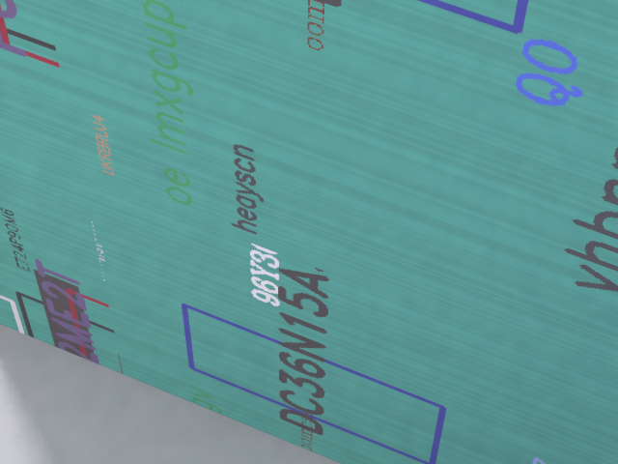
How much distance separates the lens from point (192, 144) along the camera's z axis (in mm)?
343

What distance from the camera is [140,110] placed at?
341mm

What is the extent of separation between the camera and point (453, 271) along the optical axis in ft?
1.12

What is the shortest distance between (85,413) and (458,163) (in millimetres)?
197

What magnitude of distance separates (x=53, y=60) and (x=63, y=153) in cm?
3.8

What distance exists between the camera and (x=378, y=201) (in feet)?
1.08

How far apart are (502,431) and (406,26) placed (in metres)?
0.15

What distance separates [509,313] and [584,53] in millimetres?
94

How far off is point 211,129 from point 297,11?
5.4 centimetres

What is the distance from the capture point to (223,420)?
462 millimetres

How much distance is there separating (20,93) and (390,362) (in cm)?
11.5

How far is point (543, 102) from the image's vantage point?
28.0cm

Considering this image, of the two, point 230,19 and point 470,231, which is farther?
point 470,231

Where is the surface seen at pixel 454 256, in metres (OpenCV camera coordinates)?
(0.032, 0.005, 0.335)

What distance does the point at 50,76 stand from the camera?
345 mm

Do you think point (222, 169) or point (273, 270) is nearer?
point (222, 169)

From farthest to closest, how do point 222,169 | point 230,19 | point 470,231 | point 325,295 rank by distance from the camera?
point 325,295, point 222,169, point 470,231, point 230,19

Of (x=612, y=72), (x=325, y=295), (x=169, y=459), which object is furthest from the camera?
(x=169, y=459)

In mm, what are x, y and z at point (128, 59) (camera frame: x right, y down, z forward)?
(-39, -37, 326)

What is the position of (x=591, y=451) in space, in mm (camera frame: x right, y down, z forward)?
(71, 55, 382)

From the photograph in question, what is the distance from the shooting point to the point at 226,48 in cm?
30.8

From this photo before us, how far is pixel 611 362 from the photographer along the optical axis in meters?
0.34

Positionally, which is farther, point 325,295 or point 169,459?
point 169,459
